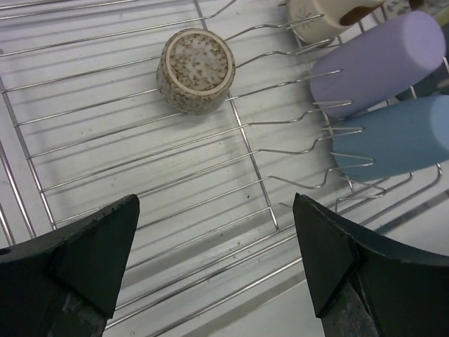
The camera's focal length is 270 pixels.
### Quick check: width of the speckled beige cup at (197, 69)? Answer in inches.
Looks like 2.5 inches.

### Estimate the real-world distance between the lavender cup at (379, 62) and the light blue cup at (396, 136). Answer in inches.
~2.6 inches

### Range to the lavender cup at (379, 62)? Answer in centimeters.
Around 23.8 centimeters.

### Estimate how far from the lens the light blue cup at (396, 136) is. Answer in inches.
Roughly 9.6 inches from the viewpoint.

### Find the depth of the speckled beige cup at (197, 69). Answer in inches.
Depth: 9.3 inches.

